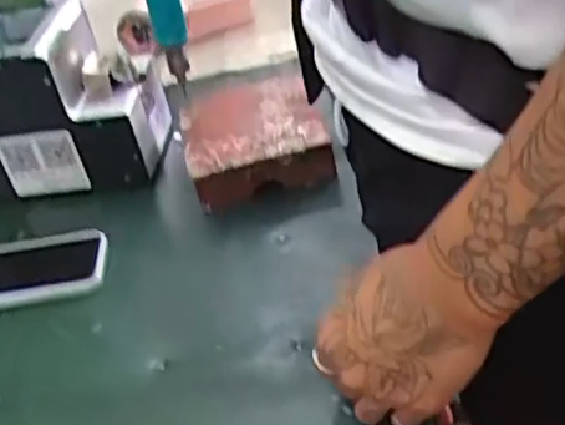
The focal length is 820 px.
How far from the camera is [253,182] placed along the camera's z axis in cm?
73.3

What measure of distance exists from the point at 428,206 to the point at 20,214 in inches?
19.93

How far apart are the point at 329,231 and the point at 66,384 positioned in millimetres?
233

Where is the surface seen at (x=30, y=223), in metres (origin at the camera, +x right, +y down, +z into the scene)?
(-0.251, 0.012, 0.828)

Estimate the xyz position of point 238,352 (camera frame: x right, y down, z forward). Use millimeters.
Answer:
(-32, 100, 581)

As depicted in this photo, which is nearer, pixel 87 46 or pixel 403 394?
pixel 403 394

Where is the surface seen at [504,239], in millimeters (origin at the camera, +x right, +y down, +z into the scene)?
(98, 12, 357)

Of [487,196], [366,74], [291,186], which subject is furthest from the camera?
[291,186]

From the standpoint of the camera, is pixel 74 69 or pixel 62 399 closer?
pixel 62 399

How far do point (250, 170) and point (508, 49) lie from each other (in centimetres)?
38.3

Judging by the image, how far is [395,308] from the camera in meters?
0.424

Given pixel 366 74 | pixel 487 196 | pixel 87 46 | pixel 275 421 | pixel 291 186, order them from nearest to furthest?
1. pixel 487 196
2. pixel 366 74
3. pixel 275 421
4. pixel 291 186
5. pixel 87 46

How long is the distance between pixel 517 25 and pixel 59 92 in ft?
1.647

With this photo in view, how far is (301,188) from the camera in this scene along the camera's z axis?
0.730 meters

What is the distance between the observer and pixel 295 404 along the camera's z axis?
54.4 cm

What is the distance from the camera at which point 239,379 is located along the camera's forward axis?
566 mm

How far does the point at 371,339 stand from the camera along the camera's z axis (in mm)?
443

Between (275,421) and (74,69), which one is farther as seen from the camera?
(74,69)

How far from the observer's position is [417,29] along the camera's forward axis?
400 millimetres

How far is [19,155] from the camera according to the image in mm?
776

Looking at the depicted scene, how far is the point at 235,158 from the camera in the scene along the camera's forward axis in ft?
2.368

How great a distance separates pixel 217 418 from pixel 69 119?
0.341m

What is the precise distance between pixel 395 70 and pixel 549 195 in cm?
12.3
